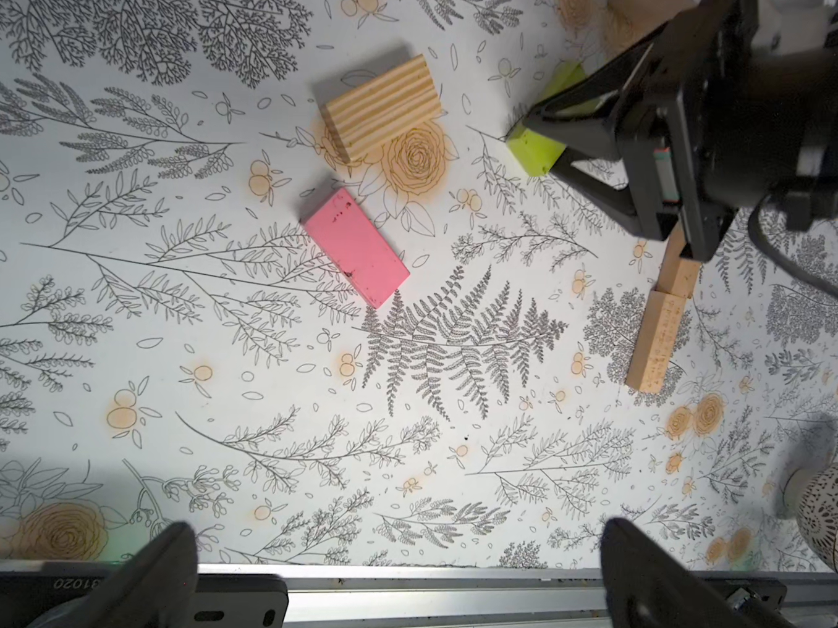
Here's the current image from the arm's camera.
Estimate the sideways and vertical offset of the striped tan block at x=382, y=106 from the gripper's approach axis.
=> It's 5 mm to the left and 76 mm up.
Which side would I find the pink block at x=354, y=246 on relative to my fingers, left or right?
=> Looks like left.
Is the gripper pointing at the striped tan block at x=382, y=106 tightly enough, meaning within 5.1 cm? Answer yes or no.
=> No
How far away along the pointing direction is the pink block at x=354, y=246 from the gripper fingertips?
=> 150 mm.
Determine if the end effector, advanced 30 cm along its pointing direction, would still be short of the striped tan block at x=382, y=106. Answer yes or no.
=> No
